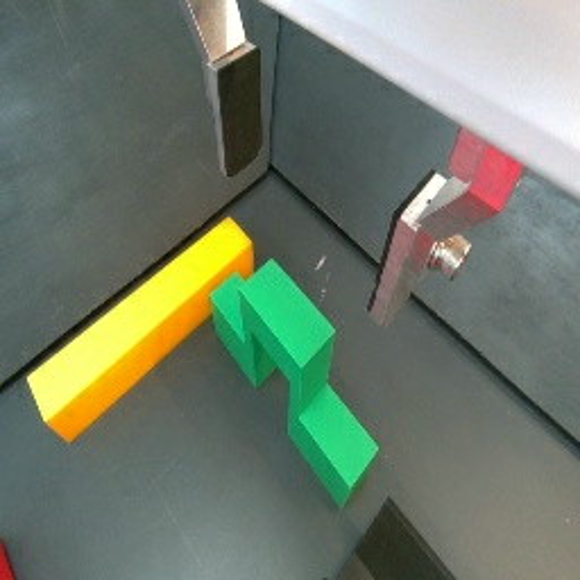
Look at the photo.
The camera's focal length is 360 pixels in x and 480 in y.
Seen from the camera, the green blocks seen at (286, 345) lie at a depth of 216 millimetres.
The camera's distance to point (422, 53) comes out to 63 millimetres.
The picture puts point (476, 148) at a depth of 92 millimetres.
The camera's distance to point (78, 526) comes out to 259 millimetres.
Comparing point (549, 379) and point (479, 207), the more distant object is point (549, 379).
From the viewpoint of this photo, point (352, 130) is 357 millimetres away.
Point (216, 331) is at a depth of 333 millimetres.
